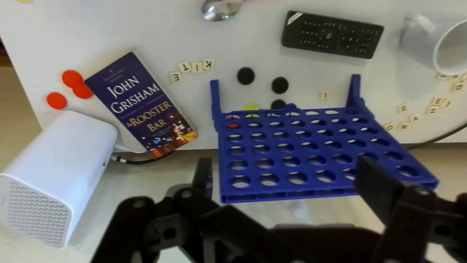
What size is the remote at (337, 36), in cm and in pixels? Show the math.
Real size ≈ 16.4 cm
Opposite edges: (283, 27), (378, 43)
Apparent size = √((378 − 283)² + (43 − 27)²) = 96 px
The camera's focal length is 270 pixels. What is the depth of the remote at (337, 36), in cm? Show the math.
Distance from the camera = focal length × real size ÷ apparent size = 270 × 16.4 ÷ 96 = 46.1 cm
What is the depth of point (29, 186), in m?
0.347
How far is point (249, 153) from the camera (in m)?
0.362
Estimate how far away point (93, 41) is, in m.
0.439
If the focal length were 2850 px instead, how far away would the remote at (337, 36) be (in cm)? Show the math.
Distance from the camera = focal length × real size ÷ apparent size = 2850 × 16.4 ÷ 96 = 486.9 cm
